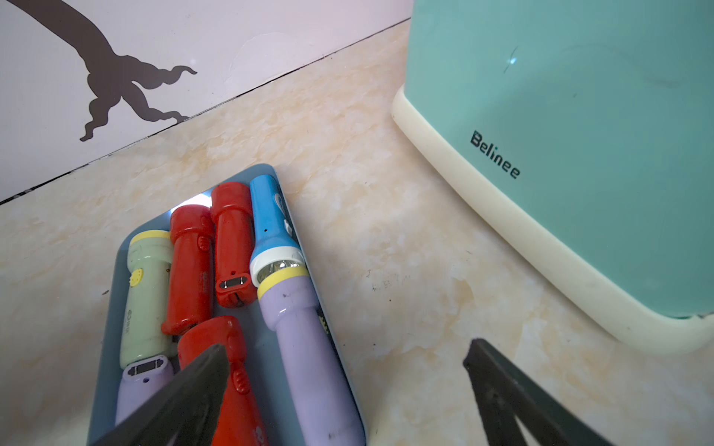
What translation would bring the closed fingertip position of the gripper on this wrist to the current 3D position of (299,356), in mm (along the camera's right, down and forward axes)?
(-35, 43, 83)

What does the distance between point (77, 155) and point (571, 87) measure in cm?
74.4

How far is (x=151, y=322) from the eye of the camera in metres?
0.222

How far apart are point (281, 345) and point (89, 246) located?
0.370 m

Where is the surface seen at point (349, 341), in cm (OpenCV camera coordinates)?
(0.1, 9.8, 20.8)

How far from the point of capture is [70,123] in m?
0.455

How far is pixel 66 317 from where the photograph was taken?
0.980 ft

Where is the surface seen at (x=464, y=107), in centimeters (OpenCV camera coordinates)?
(8.8, -7.6, 19.0)

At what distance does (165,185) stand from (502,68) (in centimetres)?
45.1

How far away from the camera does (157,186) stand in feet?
1.299

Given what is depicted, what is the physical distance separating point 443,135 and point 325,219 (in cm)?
14.3

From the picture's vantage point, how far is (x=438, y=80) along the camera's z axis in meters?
0.205

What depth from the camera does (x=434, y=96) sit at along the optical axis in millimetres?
218

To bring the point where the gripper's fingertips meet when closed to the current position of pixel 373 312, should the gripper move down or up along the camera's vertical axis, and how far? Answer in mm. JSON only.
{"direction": "down", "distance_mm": 27}

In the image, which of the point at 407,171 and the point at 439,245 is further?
the point at 407,171

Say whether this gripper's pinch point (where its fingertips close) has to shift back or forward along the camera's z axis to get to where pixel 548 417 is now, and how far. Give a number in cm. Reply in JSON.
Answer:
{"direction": "back", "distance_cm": 3.5}

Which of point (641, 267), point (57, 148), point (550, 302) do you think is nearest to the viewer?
point (641, 267)

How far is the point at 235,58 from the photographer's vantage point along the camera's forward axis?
1.550 ft

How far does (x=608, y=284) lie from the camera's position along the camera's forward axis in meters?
0.151

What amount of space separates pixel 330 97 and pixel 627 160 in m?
0.364

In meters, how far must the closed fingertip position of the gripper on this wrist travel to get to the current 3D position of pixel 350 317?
0.126

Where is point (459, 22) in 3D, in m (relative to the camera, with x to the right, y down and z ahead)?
(0.074, -0.119, 0.166)

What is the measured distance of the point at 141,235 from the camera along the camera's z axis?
27.0cm

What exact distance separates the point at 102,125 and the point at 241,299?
1.637 ft

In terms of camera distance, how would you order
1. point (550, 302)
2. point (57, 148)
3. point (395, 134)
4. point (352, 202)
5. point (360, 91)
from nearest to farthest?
1. point (550, 302)
2. point (352, 202)
3. point (395, 134)
4. point (360, 91)
5. point (57, 148)

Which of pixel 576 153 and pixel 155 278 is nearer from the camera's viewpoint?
pixel 576 153

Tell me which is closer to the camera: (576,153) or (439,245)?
(576,153)
